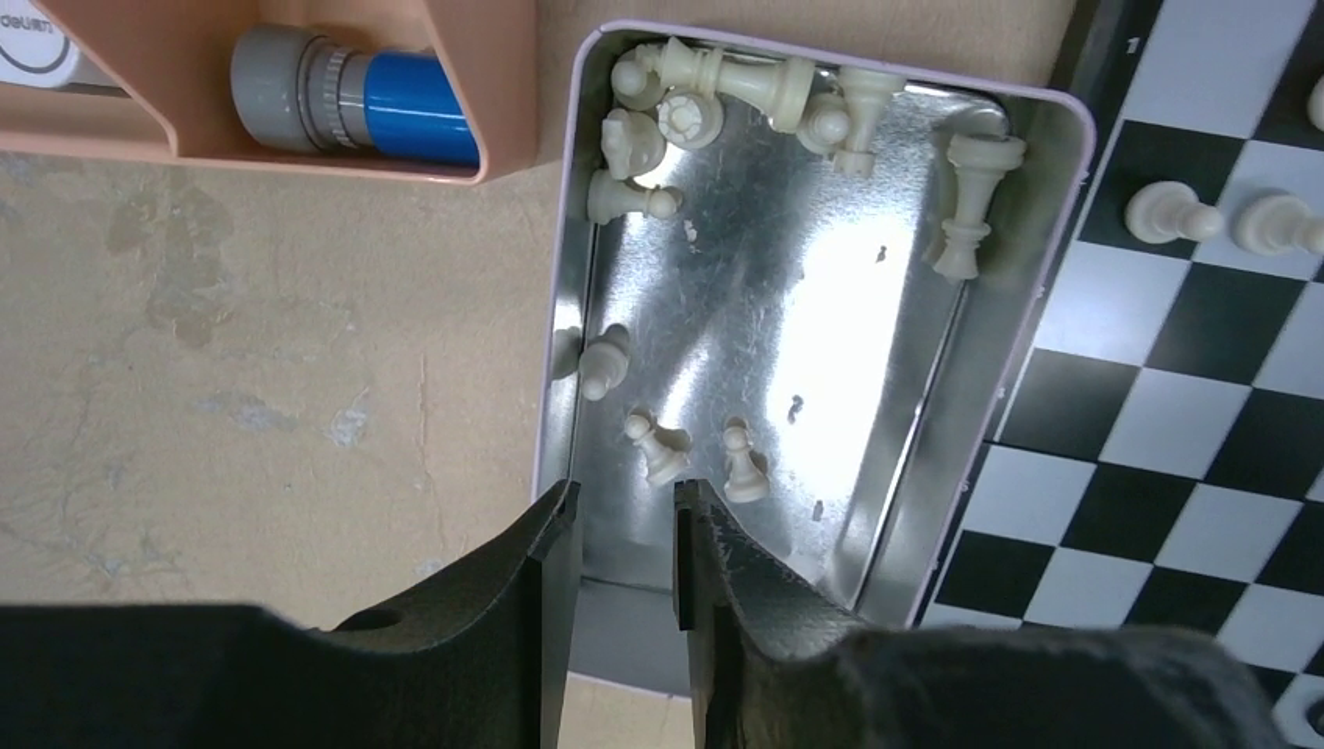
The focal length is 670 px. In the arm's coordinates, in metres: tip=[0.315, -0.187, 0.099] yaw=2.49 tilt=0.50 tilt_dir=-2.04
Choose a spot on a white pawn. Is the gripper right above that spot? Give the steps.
White pawn: pixel (664, 465)
Spot straight below the gripper: (670, 375)
Error right in the picture ≈ -0.001 m
Error up in the picture ≈ -0.027 m
Picture right, in the arm's axes = (cos(yaw), sin(yaw)) = (cos(2.49), sin(2.49)) = (-0.795, 0.606)
Picture up, in the arm's axes = (-sin(yaw), cos(yaw)) = (-0.606, -0.795)
Move = error right * picture right + error up * picture up = -0.001 * (-0.795, 0.606) + (-0.027) * (-0.606, -0.795) = (0.017, 0.021) m
Goal = tip + move = (0.315, -0.187) + (0.017, 0.021) = (0.332, -0.166) m
Distance to move = sqrt(0.017^2 + 0.021^2) = 0.027 m
Lined up (within 0.02 m)? 0.027 >= 0.02, so no
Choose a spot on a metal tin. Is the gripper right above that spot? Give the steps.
Metal tin: pixel (812, 266)
Spot straight below the gripper: (670, 375)
Error right in the picture ≈ 0.043 m
Error up in the picture ≈ 0.038 m
Picture right, in the arm's axes = (cos(yaw), sin(yaw)) = (cos(2.49), sin(2.49)) = (-0.795, 0.606)
Picture up, in the arm's axes = (-sin(yaw), cos(yaw)) = (-0.606, -0.795)
Move = error right * picture right + error up * picture up = 0.043 * (-0.795, 0.606) + 0.038 * (-0.606, -0.795) = (-0.057, -0.004) m
Goal = tip + move = (0.315, -0.187) + (-0.057, -0.004) = (0.258, -0.191) m
Distance to move = sqrt((-0.057)^2 + (-0.004)^2) = 0.057 m
Lined up (within 0.02 m)? 0.057 >= 0.02, so no
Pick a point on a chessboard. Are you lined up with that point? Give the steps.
Chessboard: pixel (1204, 406)
Spot straight below the gripper: (670, 375)
Error right in the picture ≈ 0.159 m
Error up in the picture ≈ 0.002 m
Picture right, in the arm's axes = (cos(yaw), sin(yaw)) = (cos(2.49), sin(2.49)) = (-0.795, 0.606)
Picture up, in the arm's axes = (-sin(yaw), cos(yaw)) = (-0.606, -0.795)
Move = error right * picture right + error up * picture up = 0.159 * (-0.795, 0.606) + 0.002 * (-0.606, -0.795) = (-0.128, 0.095) m
Goal = tip + move = (0.315, -0.187) + (-0.128, 0.095) = (0.187, -0.092) m
Distance to move = sqrt((-0.128)^2 + 0.095^2) = 0.159 m
Lined up (within 0.02 m)? 0.159 >= 0.02, so no
